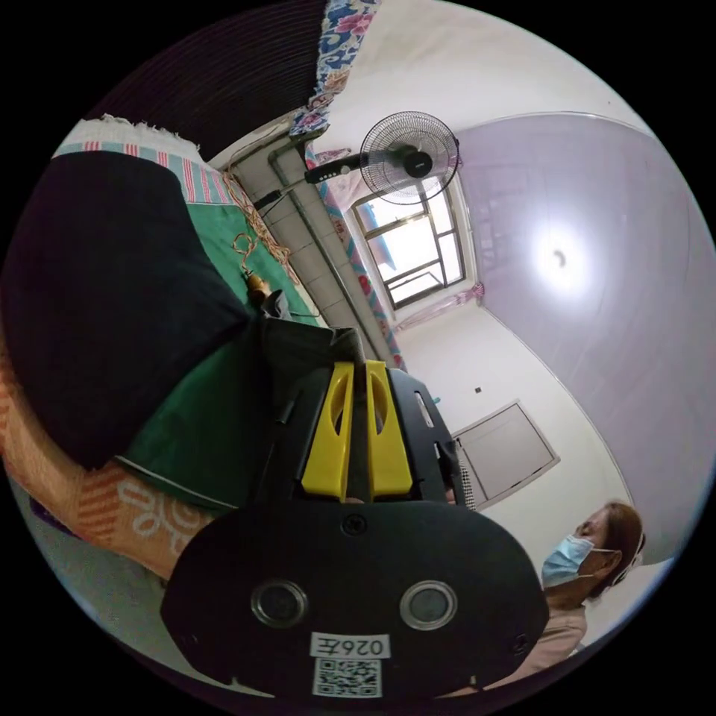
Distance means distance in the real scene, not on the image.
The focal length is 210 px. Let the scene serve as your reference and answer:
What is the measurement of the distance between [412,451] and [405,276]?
502.7cm

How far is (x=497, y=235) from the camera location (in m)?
3.218

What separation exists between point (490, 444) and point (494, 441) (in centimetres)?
8.5

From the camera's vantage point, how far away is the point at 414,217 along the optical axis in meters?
3.597

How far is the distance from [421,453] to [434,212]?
502.7 centimetres

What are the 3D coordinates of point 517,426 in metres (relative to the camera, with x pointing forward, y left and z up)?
(3.078, -2.862, -1.132)

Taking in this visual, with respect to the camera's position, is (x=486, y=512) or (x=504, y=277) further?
(x=504, y=277)

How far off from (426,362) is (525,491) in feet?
10.969

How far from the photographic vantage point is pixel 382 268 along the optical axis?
14.217 feet

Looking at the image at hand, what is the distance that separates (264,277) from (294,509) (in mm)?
751

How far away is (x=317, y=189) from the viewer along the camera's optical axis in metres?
1.129

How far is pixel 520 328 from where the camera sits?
12.866ft

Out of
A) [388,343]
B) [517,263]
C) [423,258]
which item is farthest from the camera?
[423,258]

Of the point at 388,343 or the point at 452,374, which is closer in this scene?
the point at 388,343

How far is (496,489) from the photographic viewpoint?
2600 mm

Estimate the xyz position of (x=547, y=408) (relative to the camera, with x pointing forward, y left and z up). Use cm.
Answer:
(297.8, -353.1, -82.8)

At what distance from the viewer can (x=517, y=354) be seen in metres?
3.974

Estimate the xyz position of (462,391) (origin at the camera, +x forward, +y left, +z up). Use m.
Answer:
(4.003, -2.090, -0.561)

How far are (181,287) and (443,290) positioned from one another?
18.213 ft

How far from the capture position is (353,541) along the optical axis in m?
0.042

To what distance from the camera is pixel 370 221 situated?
358.2cm

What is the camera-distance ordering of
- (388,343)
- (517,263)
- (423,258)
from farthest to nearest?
(423,258)
(517,263)
(388,343)
